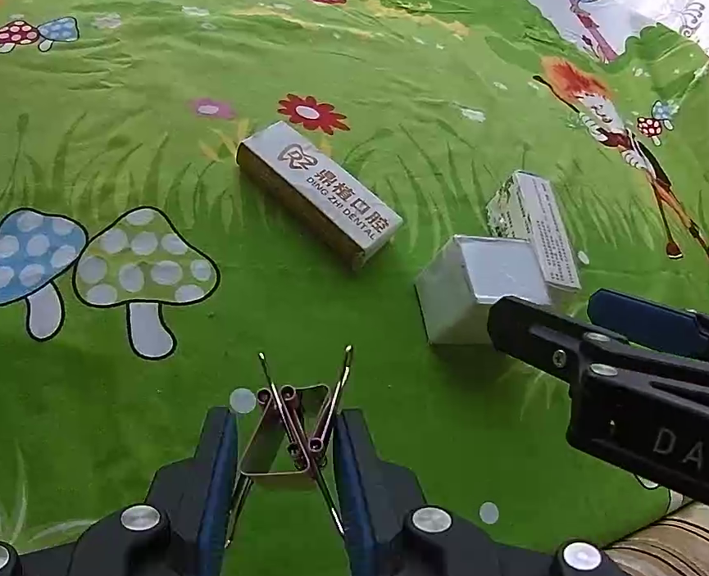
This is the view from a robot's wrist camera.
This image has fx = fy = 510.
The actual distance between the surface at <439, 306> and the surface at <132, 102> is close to 18.8 centimetres.
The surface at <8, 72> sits 22.0 centimetres from the camera.
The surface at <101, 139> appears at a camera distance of 21.7 centimetres.
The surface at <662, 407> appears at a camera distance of 9.3 centimetres.
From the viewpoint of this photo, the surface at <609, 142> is 41.1 centimetres away.
